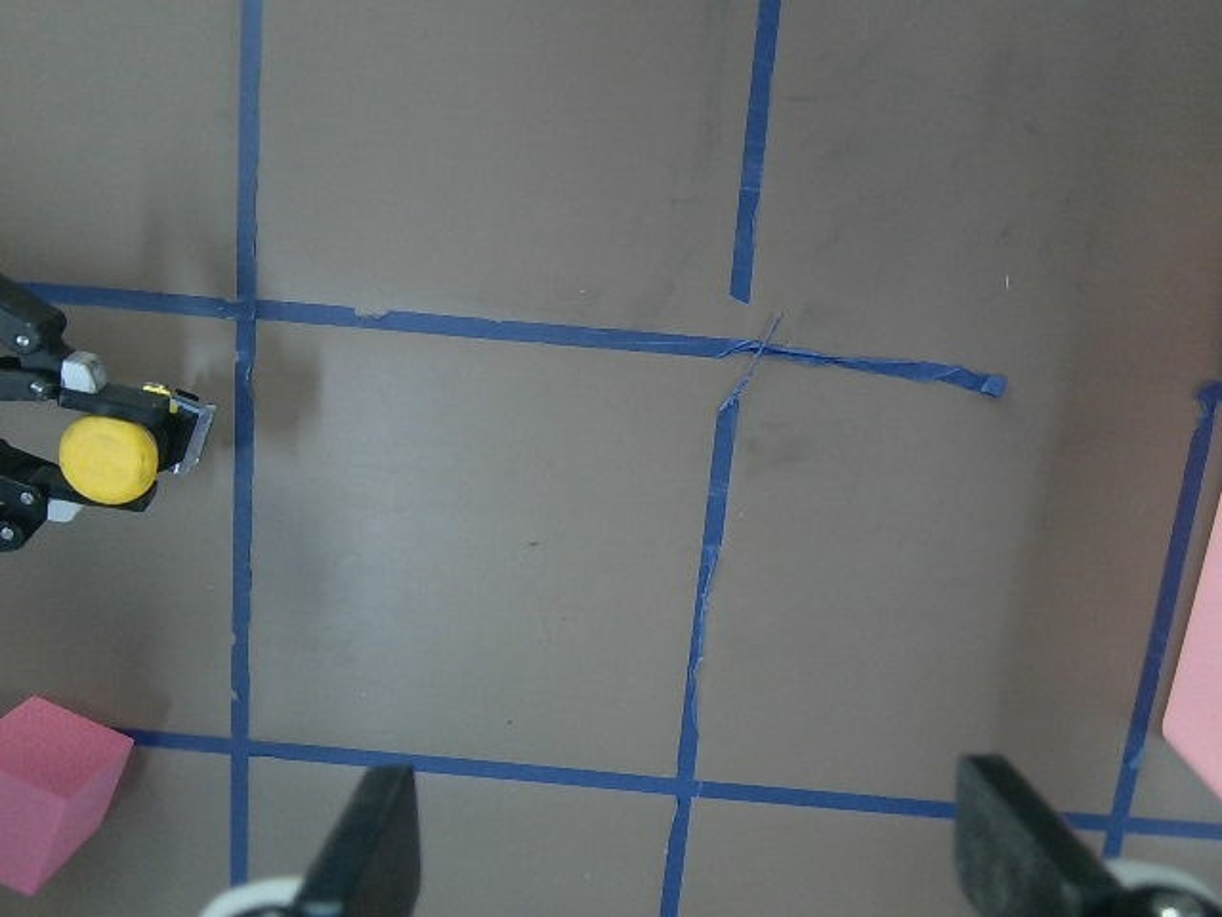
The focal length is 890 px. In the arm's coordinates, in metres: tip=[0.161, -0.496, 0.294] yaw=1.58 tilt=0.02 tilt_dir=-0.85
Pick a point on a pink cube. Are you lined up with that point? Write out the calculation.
Pink cube: pixel (62, 763)
Spot straight below the gripper: (652, 506)
Offset right in the image: about -0.301 m
Offset up in the image: about -0.120 m
Image right, in the arm's axes = (cos(yaw), sin(yaw)) = (cos(1.58), sin(1.58)) = (-0.009, 1.000)
Image up, in the arm's axes = (-sin(yaw), cos(yaw)) = (-1.000, -0.009)
Move = offset right * image right + offset up * image up = -0.301 * (-0.009, 1.000) + (-0.120) * (-1.000, -0.009) = (0.123, -0.300) m
Target = tip + move = (0.161, -0.496) + (0.123, -0.300) = (0.284, -0.796) m
Distance to move = sqrt(0.123^2 + (-0.300)^2) = 0.324 m
Lined up (within 0.02 m)? 0.324 >= 0.02, so no
